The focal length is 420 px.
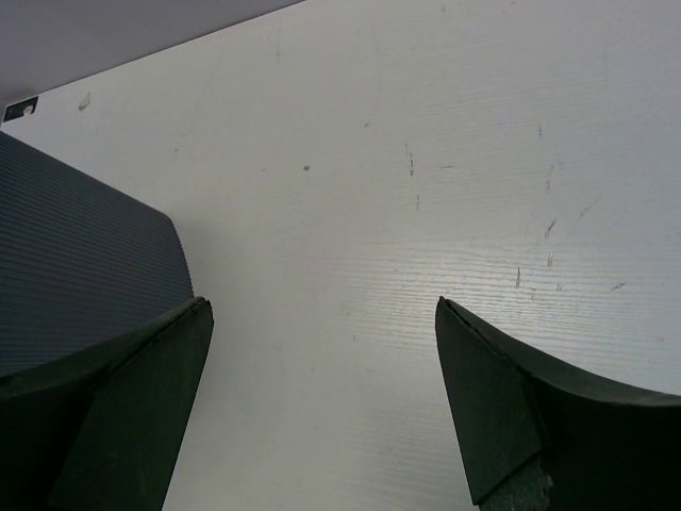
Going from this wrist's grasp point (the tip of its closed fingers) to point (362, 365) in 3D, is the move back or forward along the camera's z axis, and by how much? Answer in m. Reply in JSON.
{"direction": "forward", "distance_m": 0.199}

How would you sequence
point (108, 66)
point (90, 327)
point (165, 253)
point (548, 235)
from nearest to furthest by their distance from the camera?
point (548, 235), point (90, 327), point (165, 253), point (108, 66)

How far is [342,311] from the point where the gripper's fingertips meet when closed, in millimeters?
221

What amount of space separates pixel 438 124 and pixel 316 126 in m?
0.130

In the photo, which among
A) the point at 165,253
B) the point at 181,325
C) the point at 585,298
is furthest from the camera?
the point at 165,253

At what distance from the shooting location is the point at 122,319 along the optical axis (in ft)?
1.214

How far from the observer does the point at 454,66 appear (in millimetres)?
376

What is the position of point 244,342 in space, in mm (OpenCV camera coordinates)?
(-95, 79, 409)

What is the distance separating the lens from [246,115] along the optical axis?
1.589 ft

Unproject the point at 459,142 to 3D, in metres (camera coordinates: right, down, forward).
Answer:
(0.102, -0.103, 0.357)

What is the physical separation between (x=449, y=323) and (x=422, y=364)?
0.674 feet

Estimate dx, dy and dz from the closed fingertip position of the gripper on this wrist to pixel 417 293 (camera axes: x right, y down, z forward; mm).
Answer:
(69, 9, 192)

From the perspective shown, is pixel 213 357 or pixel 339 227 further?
pixel 213 357

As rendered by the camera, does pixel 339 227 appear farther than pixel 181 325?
Yes

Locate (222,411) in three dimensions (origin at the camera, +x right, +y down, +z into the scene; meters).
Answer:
(-0.114, 0.145, 0.401)

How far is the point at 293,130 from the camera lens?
445mm

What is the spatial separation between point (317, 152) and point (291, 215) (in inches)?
2.74

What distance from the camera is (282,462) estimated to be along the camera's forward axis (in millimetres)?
360

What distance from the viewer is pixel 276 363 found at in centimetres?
38.7

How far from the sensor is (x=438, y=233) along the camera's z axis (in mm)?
346

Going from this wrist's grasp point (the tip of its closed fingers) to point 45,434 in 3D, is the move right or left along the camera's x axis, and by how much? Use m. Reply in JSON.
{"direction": "left", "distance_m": 0.041}

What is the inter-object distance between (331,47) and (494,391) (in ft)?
1.452

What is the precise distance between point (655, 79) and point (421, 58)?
18.9 cm

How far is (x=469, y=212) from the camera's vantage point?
338 mm

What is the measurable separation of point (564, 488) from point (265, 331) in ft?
1.154

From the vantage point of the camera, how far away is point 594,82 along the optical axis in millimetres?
318
